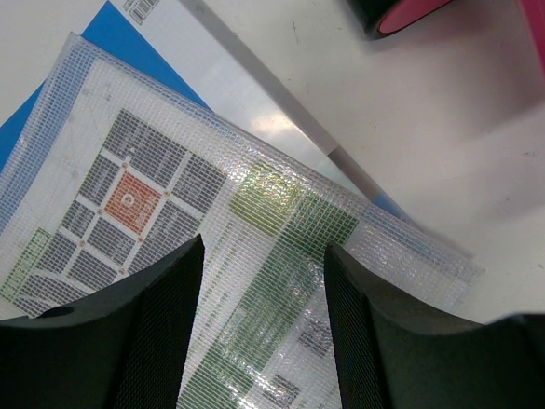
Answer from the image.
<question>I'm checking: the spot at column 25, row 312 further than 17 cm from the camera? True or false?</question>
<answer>true</answer>
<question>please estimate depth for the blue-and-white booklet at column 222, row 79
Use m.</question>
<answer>about 0.245 m</answer>
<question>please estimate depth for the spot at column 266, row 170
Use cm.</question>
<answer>about 24.1 cm</answer>
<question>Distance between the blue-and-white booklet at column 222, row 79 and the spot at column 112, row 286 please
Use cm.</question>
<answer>about 18.3 cm</answer>
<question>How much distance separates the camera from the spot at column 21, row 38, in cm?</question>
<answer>about 27.3 cm</answer>
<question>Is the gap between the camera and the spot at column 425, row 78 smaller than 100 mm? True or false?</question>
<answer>false</answer>
